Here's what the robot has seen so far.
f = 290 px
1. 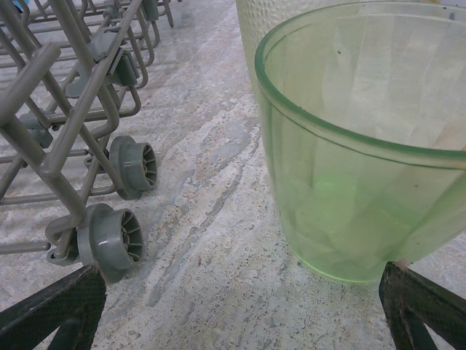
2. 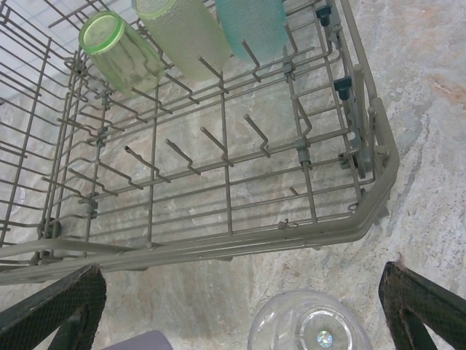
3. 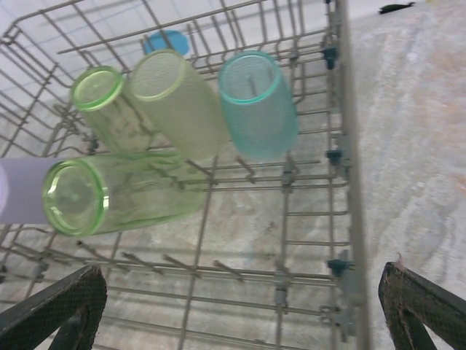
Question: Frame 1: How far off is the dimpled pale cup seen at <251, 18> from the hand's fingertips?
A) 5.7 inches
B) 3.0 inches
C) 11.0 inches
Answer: A

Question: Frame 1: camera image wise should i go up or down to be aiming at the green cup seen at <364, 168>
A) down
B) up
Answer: B

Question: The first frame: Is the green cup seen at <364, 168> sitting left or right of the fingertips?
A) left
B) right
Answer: B

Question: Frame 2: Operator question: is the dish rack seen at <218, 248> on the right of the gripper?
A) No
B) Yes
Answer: A

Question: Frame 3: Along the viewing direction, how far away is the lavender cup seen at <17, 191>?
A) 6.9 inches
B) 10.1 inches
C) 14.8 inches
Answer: B

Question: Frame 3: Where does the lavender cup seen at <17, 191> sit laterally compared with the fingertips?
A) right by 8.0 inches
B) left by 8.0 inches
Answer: B

